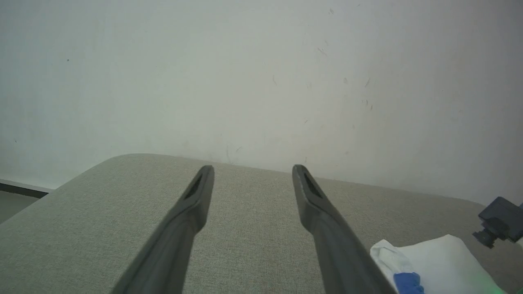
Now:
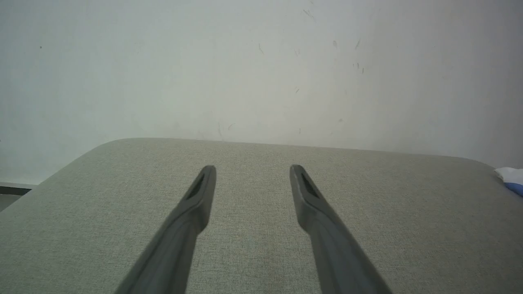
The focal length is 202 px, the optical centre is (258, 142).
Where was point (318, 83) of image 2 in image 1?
[326, 116]
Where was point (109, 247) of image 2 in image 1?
[111, 270]
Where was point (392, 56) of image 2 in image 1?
[401, 96]
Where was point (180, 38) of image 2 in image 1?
[199, 63]
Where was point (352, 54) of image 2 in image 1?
[361, 91]
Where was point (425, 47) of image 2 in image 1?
[433, 89]
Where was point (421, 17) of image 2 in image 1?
[430, 61]
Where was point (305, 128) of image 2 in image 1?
[311, 158]
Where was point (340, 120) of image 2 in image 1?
[346, 152]
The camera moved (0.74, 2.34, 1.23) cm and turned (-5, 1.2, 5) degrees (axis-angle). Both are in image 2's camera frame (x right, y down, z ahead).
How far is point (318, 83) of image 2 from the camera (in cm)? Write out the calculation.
Match in image 1: (326, 116)
Lens distortion: small
Without the rotation = (326, 116) rotated by (5, -1.2, -5) degrees = (319, 92)
Shift in y = 92 - 83 = 9 px, too small to triangulate
Depth ≈ 58.5 cm
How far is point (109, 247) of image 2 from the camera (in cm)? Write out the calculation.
Match in image 1: (111, 270)
Lens distortion: small
Without the rotation = (111, 270) rotated by (5, -1.2, -5) degrees = (123, 260)
Shift in x = 123 - 109 = 14 px
Pixels from centre = 123 - 258 = -135 px
Depth = (focal length × move right - pixels from centre × move ahead) / shift = (202 × 0.74 - (-135) × 1.23) / 14 = (149.48 - (-166.05)) / 14 = 315.53 / 14 = 22.5 cm
